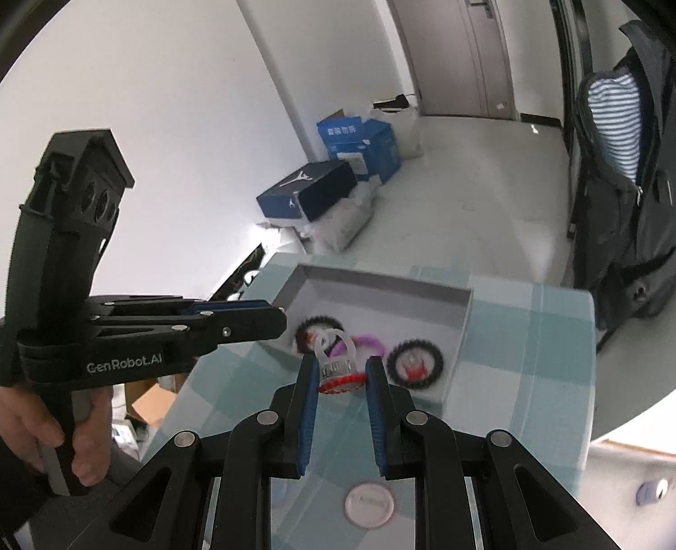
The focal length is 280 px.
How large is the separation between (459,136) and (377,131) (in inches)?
30.51

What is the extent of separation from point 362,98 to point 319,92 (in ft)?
1.347

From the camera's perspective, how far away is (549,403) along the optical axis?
6.55 inches

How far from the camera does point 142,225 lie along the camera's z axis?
2.537 feet

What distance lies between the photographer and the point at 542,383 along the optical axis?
0.181 m

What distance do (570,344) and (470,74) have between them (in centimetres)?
230.9

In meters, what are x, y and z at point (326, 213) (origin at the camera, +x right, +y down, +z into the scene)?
(-0.044, -0.240, 1.067)

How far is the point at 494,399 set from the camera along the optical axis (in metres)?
0.192

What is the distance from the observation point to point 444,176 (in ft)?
4.157

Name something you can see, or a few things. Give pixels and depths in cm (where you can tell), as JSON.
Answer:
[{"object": "round red-rimmed badge", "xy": [369, 501], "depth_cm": 16.6}, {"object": "box", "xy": [381, 286], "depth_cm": 26.2}, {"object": "dark backpack", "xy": [628, 181]}]

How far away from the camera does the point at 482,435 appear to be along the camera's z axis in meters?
0.176

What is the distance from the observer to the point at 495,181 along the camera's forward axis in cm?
112.7

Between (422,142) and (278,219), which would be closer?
(278,219)

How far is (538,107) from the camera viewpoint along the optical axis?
4.640 ft

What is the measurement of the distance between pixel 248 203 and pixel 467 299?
1.064m

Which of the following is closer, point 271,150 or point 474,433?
point 474,433

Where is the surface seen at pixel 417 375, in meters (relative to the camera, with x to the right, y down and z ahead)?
(0.071, 0.089, 0.230)

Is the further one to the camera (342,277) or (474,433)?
(342,277)
